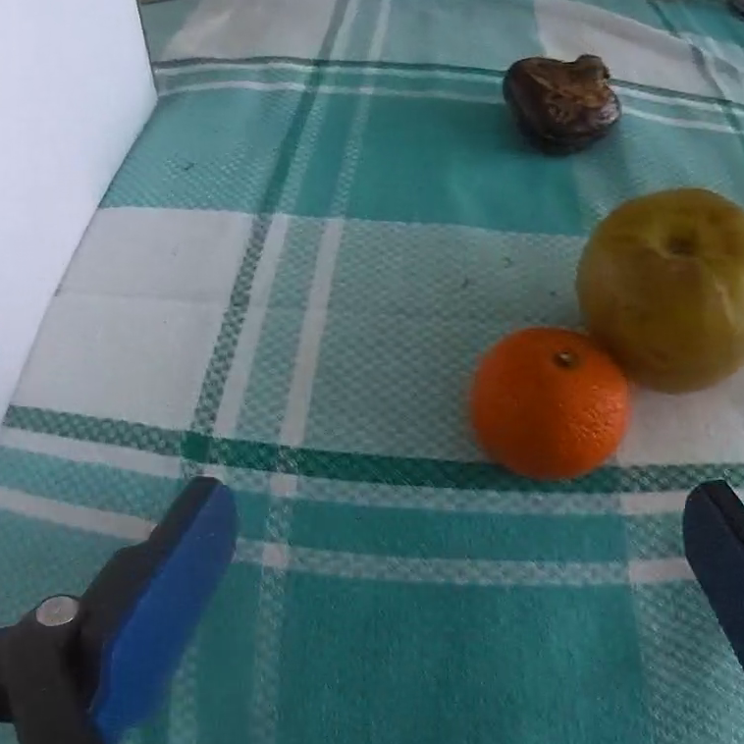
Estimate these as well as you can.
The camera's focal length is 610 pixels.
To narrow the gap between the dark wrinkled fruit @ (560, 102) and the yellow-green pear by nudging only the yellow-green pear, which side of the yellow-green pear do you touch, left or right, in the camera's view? Right
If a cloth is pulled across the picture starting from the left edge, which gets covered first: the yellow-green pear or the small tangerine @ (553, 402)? The small tangerine
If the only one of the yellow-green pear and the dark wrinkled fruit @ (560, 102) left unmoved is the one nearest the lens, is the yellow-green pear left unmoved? Yes
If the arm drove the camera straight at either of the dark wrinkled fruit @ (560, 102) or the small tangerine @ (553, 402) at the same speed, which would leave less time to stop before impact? The small tangerine
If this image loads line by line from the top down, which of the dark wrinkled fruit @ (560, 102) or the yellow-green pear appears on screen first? The dark wrinkled fruit
